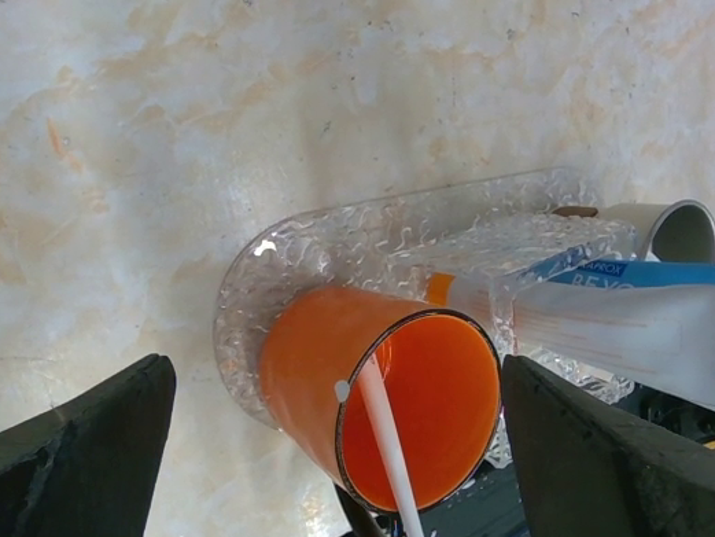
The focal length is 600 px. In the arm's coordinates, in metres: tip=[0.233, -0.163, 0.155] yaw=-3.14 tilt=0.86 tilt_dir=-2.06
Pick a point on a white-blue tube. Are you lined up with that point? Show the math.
White-blue tube: at (644, 327)
Spot straight below the gripper: (184, 297)
Offset right in the picture ≈ 0.143 m
Offset up in the picture ≈ -0.004 m
Picture right, in the arm's axes = (cos(yaw), sin(yaw)) = (cos(-3.14), sin(-3.14)) = (-1.000, -0.002)
Picture up, in the arm's axes = (-sin(yaw), cos(yaw)) = (0.002, -1.000)
Move = offset right × picture right + offset up × picture up = 0.143 × (-1.000, -0.002) + (-0.004) × (0.002, -1.000) = (-0.143, 0.004) m
Target = tip + move = (0.233, -0.163) + (-0.143, 0.004) = (0.090, -0.159) m
Length of the move = √((-0.143)² + 0.004²) = 0.143 m
Lined up (within 0.02 m)? 0.143 ≥ 0.02, so no
